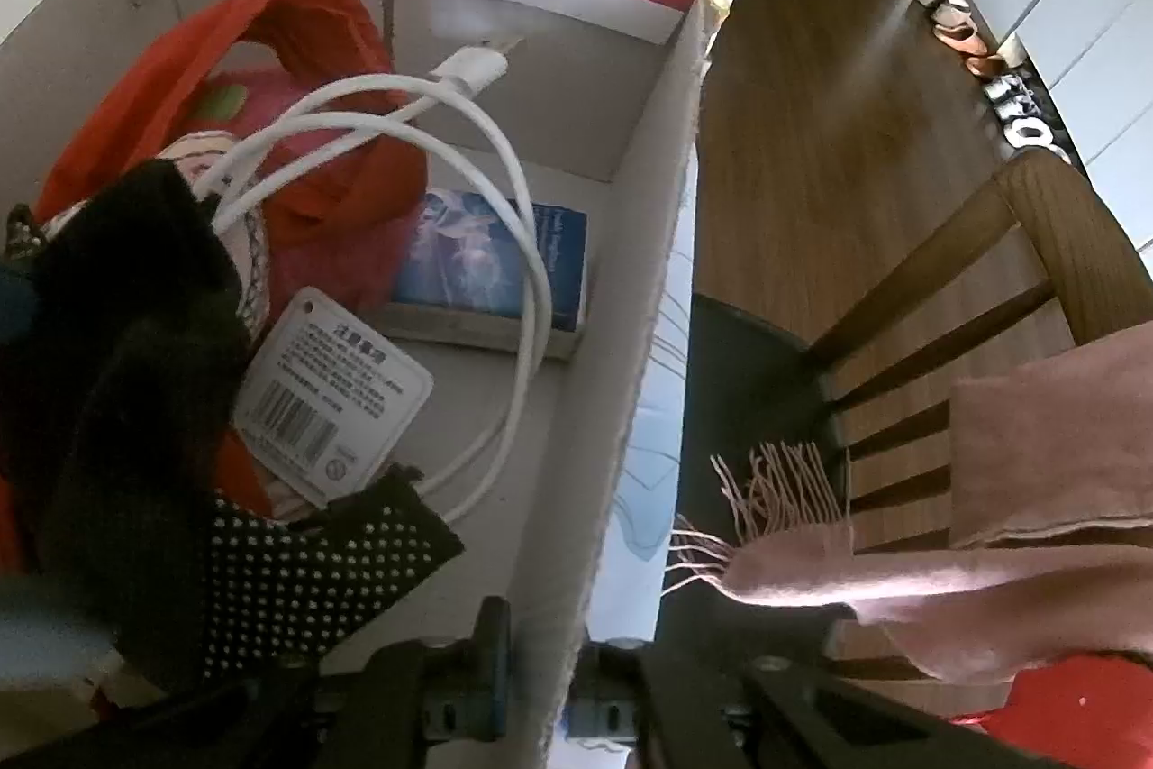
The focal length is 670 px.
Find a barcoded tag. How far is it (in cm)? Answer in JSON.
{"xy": [330, 391], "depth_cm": 15.2}
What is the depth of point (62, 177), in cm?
13.3
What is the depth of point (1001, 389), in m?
0.39
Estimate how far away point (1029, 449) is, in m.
0.35
